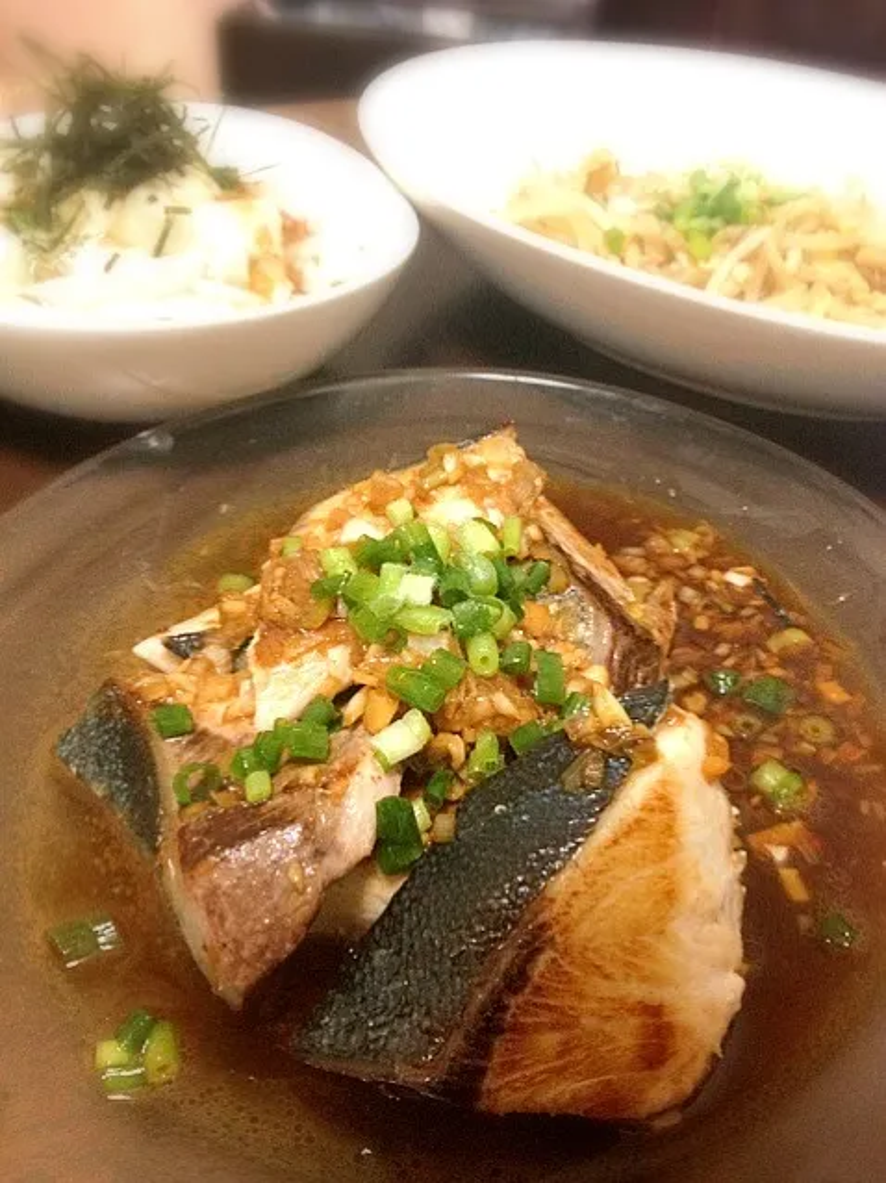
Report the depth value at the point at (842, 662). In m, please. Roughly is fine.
0.35
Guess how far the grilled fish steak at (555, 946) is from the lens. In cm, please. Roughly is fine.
27
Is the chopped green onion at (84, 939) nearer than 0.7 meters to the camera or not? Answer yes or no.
Yes
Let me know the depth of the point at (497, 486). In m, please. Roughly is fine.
0.35
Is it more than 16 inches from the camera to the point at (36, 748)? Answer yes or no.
No
